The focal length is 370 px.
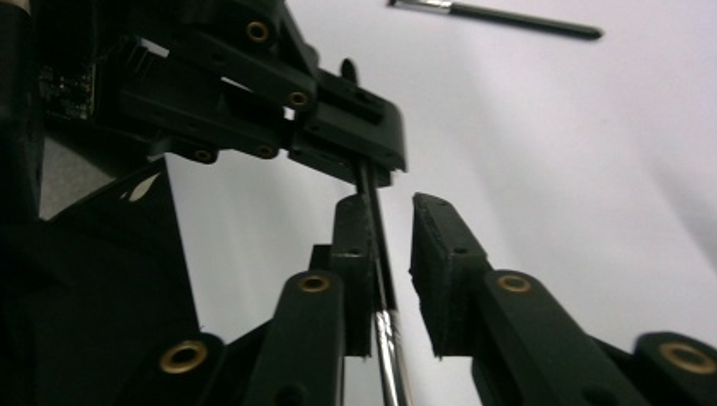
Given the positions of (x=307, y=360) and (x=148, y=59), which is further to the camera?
(x=148, y=59)

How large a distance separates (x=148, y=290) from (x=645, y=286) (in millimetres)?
336

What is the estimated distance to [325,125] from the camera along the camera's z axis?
114mm

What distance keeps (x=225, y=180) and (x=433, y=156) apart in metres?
0.142

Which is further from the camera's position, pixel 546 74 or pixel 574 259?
pixel 546 74

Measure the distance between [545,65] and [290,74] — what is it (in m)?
0.212

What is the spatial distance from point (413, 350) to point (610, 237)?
5.10 inches

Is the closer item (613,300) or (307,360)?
(307,360)

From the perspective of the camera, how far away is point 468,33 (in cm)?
26.2

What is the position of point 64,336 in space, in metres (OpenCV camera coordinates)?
(-0.208, 0.095, 0.261)

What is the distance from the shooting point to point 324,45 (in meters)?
0.276

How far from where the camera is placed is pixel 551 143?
232 mm

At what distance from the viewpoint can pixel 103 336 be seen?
10.60 inches

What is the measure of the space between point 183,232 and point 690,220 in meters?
0.308

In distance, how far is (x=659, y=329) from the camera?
0.195 metres

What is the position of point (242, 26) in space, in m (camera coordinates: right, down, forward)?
(-0.027, -0.042, 0.087)

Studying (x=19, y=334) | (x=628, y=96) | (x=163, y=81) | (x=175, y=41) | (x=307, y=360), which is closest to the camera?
(x=307, y=360)

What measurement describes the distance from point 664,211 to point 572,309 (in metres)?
0.079

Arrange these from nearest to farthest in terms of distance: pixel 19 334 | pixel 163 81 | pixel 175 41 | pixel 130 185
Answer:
pixel 175 41 → pixel 163 81 → pixel 19 334 → pixel 130 185

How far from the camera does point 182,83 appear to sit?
0.112 metres

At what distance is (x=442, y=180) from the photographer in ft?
0.771

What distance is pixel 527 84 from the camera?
24.5 cm

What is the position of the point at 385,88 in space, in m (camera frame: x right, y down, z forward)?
(0.019, -0.080, 0.259)
